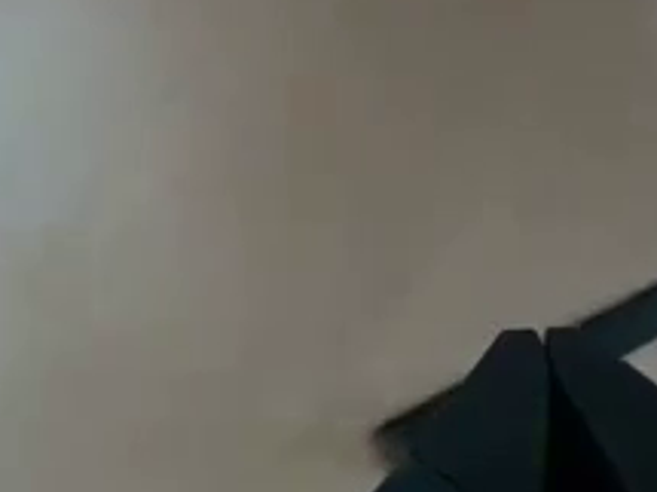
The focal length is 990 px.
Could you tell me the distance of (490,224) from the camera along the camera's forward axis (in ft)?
0.679

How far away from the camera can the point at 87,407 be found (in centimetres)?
18.2

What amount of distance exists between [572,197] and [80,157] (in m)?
0.102

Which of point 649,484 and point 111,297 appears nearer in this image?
point 649,484

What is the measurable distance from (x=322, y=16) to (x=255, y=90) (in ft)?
0.068

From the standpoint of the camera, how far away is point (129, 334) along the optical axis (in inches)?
7.27

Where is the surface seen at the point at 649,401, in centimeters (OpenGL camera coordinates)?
(2.8, -1.3, -8.3)

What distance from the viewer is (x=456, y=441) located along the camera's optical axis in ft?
0.252

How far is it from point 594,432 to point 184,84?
0.423 ft

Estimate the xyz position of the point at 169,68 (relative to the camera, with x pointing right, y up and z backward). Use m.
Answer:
(-0.029, 0.033, -0.188)

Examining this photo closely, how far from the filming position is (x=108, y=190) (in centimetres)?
18.4

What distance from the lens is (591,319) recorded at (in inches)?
8.40

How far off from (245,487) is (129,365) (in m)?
0.032

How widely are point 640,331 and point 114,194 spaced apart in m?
0.117

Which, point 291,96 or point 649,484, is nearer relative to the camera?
point 649,484

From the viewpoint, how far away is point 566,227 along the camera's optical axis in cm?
21.2

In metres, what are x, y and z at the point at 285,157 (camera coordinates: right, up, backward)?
(-0.008, 0.017, -0.194)

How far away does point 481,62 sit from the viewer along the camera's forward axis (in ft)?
0.680

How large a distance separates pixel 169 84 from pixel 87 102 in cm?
1.5

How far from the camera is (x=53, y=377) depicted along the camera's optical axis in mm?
181
